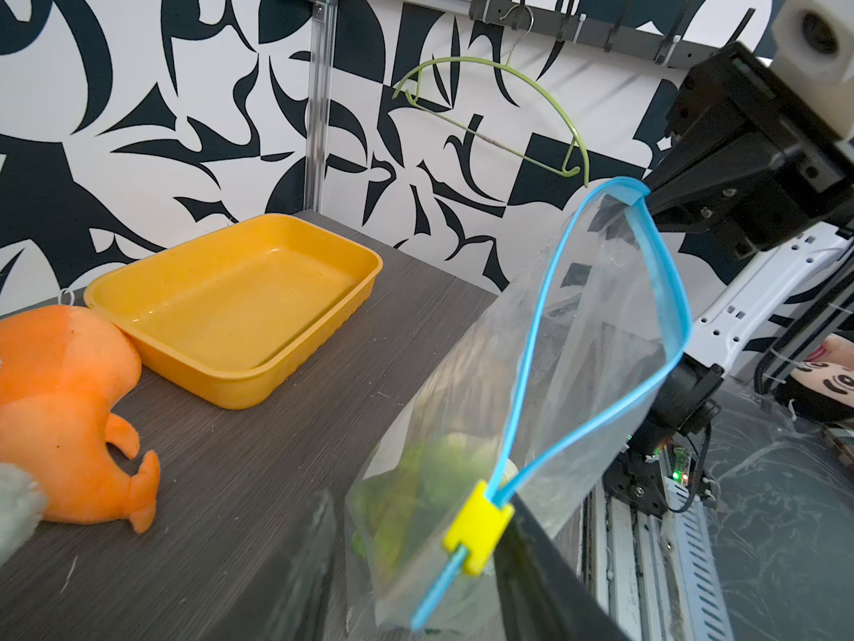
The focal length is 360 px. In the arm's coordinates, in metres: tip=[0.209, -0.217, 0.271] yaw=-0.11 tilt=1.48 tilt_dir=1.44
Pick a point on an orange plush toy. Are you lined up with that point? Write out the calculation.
Orange plush toy: pixel (72, 366)
Spot straight below the gripper: below the image
Offset right in the image ~ -0.262 m
Offset up in the image ~ 0.182 m
Image right, in the arm's axes = (cos(yaw), sin(yaw)) = (cos(-0.11), sin(-0.11)) = (0.994, -0.110)
Image up, in the arm's axes = (-sin(yaw), cos(yaw)) = (0.110, 0.994)
Move = offset right * image right + offset up * image up = -0.262 * (0.994, -0.110) + 0.182 * (0.110, 0.994) = (-0.240, 0.210) m
Goal = tip + move = (0.209, -0.217) + (-0.240, 0.210) = (-0.031, -0.007) m
Distance to move = sqrt((-0.240)**2 + 0.210**2) = 0.319 m
Lined up (within 0.02 m)? 0.319 >= 0.02, so no
